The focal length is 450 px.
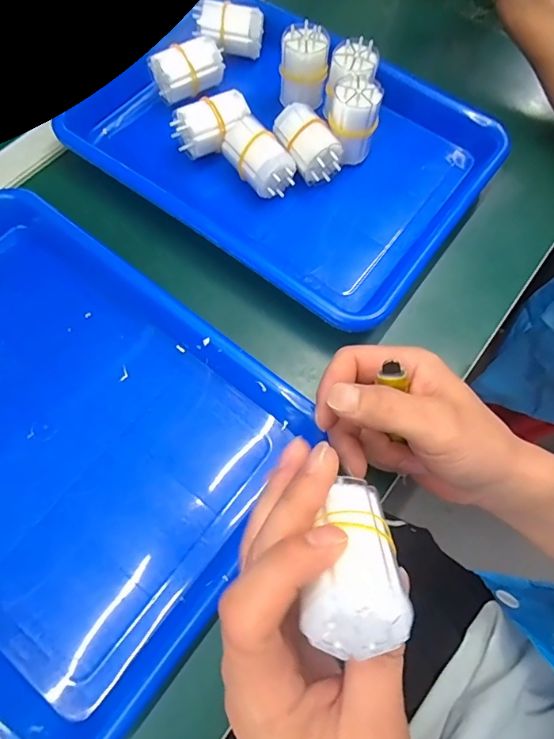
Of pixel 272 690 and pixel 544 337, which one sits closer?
pixel 272 690

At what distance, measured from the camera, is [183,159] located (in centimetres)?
39.8

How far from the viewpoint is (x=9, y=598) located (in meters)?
0.273

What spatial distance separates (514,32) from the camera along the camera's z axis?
15.90 inches

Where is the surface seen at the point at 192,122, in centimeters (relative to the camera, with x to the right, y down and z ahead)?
(-6.8, -20.1, 36.3)

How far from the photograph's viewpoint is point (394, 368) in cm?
24.6

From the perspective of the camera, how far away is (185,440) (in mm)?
314

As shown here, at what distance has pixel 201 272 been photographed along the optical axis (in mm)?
366

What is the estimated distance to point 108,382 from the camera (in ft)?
1.067

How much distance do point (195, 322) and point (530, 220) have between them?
0.323 meters

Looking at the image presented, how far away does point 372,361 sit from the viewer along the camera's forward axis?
258 millimetres

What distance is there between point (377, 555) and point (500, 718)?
0.288 meters

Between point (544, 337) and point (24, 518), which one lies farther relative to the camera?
point (544, 337)

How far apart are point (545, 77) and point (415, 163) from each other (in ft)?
0.465

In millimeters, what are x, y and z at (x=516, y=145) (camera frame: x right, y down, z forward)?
(235, -220, 439)

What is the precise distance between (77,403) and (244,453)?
0.125 meters

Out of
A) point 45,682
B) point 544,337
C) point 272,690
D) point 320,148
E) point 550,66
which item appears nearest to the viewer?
point 272,690

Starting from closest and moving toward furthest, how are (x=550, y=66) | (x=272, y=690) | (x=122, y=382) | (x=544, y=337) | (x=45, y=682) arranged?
(x=272, y=690), (x=45, y=682), (x=122, y=382), (x=550, y=66), (x=544, y=337)

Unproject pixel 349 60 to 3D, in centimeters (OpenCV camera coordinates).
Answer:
(6.0, -25.4, 36.7)

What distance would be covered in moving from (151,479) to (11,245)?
0.226 m

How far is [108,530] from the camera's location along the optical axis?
288 mm

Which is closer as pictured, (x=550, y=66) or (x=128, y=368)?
(x=128, y=368)
